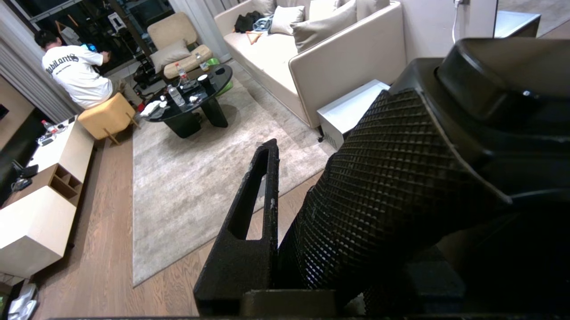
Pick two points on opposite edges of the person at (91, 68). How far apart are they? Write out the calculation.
Real size ≈ 64.8 cm
Edges: (67, 91), (108, 53)
Size in pixels = √((108 − 67)² + (91 − 53)²) = 56 px
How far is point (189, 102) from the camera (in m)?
2.51
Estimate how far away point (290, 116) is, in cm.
259.7
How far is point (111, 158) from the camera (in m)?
3.42
